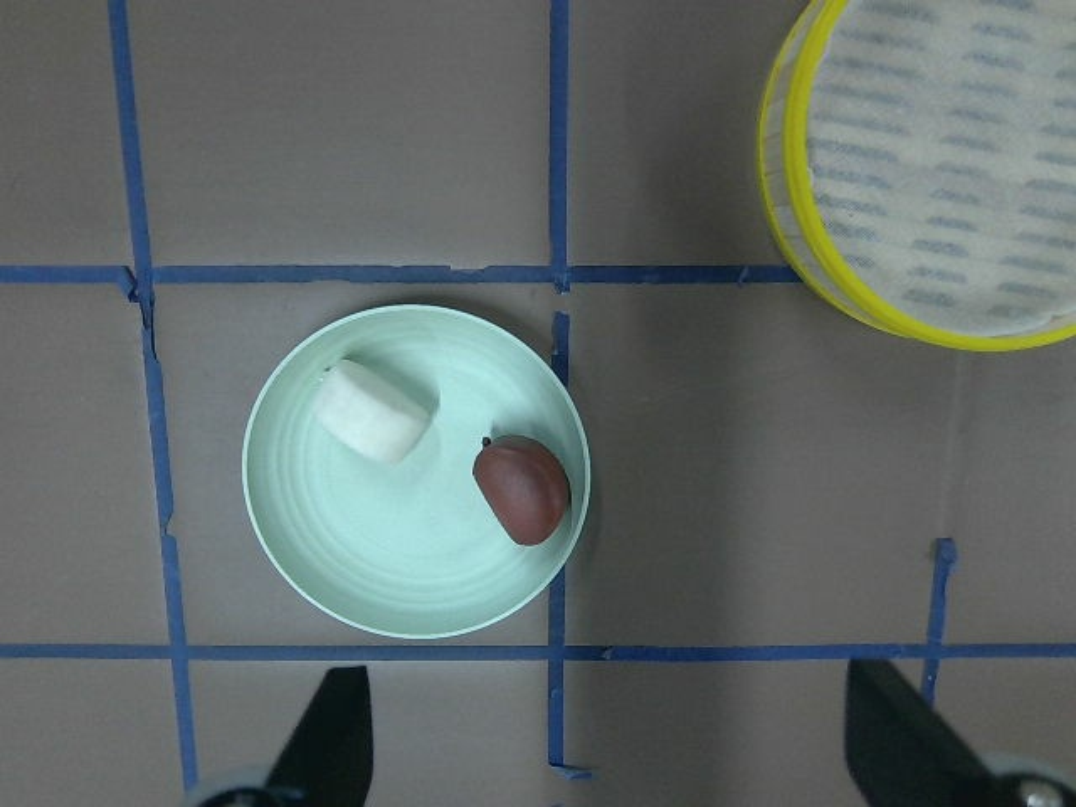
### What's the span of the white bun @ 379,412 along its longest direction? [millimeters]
around 63 mm

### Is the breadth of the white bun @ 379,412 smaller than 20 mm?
no

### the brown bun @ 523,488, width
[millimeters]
around 47 mm

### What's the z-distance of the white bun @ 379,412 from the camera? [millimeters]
around 431 mm

